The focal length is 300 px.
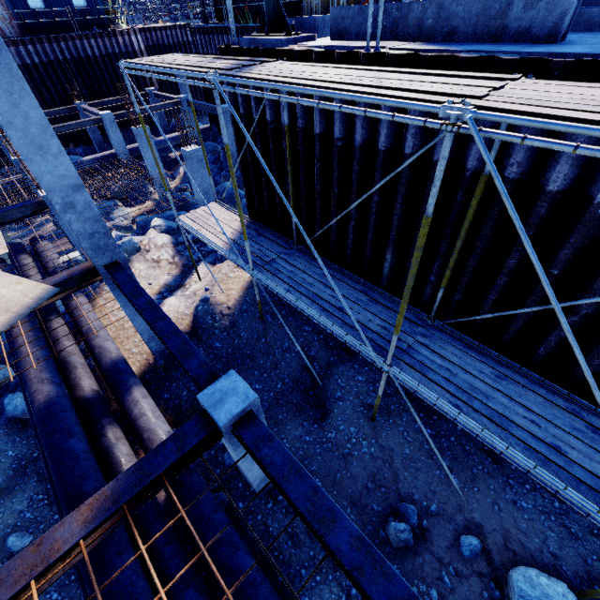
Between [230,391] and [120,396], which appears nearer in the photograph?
[230,391]

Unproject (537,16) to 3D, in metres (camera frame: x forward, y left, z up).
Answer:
(3.99, -3.16, 3.77)

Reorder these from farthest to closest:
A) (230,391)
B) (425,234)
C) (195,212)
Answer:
(195,212), (230,391), (425,234)

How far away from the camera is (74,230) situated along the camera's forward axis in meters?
5.95

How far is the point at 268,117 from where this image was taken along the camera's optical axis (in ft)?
21.8

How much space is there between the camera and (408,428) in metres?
6.75

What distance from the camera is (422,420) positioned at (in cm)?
686

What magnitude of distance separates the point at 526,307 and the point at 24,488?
1191 cm

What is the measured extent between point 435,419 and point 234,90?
750 cm

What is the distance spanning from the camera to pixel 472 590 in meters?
4.90

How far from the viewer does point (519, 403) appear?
4773 mm

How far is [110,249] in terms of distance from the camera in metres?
6.58

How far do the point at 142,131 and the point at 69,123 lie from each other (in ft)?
18.0

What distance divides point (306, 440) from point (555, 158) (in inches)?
266

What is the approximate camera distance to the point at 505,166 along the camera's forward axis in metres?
3.96

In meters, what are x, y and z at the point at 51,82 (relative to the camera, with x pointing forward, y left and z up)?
(21.75, 18.05, 15.80)

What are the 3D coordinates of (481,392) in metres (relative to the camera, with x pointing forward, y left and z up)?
(4.92, -2.97, -1.51)

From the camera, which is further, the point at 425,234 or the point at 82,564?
the point at 82,564

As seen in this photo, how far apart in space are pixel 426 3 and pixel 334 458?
8.52 m

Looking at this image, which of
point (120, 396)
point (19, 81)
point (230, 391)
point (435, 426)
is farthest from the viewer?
point (120, 396)

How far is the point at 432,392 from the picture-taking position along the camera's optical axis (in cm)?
497

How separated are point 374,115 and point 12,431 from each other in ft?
39.6

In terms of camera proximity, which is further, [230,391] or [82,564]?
[82,564]
